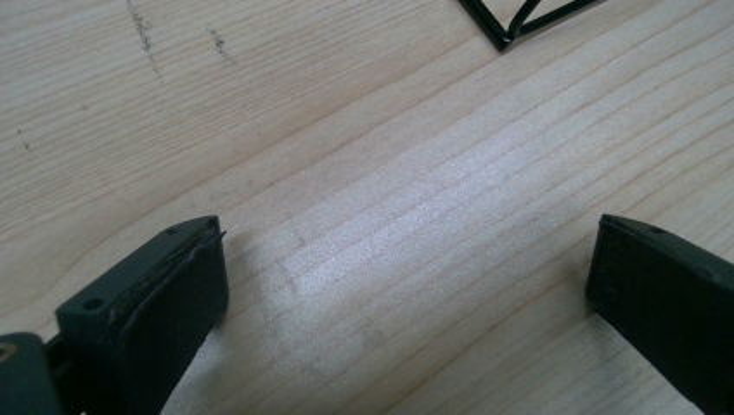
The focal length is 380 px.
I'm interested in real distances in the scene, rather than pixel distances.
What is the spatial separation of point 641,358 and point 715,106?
0.266 feet

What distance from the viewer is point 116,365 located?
2.21 inches

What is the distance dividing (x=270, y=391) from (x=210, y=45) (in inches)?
4.23

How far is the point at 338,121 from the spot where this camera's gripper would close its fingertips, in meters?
0.04

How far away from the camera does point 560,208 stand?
105 mm

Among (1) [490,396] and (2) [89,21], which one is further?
(2) [89,21]

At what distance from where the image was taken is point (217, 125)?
0.12 metres

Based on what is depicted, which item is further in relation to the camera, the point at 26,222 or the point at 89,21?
the point at 89,21

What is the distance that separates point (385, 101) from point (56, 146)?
10.1 centimetres

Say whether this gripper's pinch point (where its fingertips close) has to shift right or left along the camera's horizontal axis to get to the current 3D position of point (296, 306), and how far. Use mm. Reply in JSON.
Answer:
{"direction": "left", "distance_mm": 28}

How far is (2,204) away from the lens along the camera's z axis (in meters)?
0.11

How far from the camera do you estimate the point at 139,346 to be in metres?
0.06

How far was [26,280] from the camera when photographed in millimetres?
102

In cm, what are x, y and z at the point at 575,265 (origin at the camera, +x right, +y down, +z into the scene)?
(5.6, 1.6, 10.1)

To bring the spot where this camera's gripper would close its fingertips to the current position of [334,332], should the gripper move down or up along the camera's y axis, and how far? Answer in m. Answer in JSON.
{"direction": "down", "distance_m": 0.025}

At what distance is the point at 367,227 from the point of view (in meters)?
0.10

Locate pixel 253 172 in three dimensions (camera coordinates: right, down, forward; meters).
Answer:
(-0.033, -0.011, 0.110)

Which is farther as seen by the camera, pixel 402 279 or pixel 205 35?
pixel 205 35

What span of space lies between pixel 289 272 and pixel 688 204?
113mm

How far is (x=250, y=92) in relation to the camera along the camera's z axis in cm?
11.8

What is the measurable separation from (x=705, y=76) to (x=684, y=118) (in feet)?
0.06

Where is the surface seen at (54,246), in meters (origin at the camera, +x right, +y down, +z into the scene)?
(-0.088, 0.011, 0.105)

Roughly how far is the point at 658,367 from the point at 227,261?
9.7cm

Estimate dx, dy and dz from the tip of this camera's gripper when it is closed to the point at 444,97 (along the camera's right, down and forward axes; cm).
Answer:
(1.4, -4.2, 0.3)

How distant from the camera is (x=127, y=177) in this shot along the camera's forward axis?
110 mm
